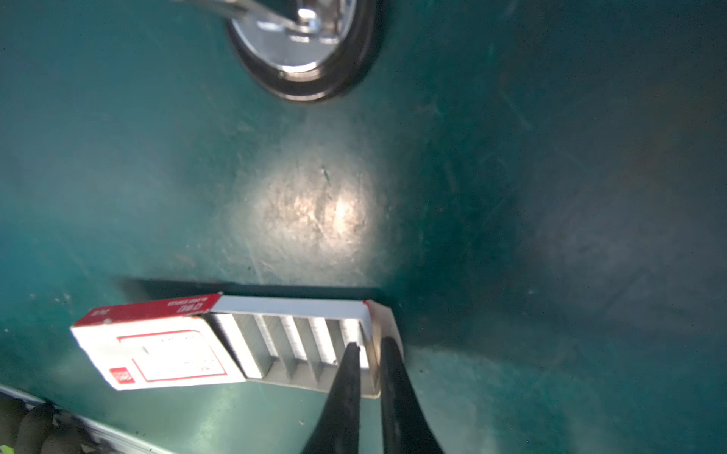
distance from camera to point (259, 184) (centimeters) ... 8.2
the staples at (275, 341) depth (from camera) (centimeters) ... 9.7
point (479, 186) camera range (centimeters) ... 6.7
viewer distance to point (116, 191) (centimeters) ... 9.8
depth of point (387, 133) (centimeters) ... 6.6
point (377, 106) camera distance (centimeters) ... 6.4
